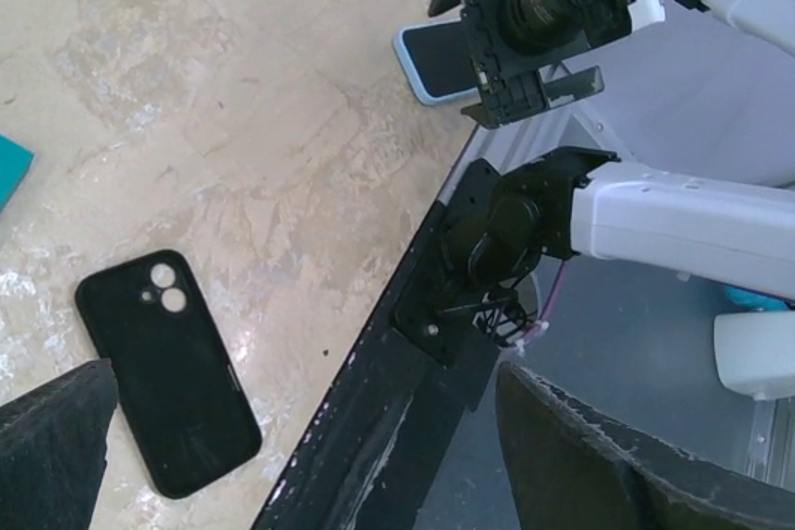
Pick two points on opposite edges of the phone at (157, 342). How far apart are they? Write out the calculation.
Actual span ≈ 15.1 cm
Opposite edges: (124, 264), (216, 479)
Span in pixels = √((216 − 124)² + (479 − 264)²) = 234 px
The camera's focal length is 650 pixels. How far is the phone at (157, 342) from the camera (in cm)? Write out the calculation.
Distance from the camera = focal length × actual span / span in pixels = 650 × 15.1 / 234 = 41.9 cm
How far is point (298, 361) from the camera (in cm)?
47.3
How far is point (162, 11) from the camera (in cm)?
47.6
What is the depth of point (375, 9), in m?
0.595
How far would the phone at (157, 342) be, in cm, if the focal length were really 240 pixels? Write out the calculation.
Distance from the camera = focal length × actual span / span in pixels = 240 × 15.1 / 234 = 15.5 cm
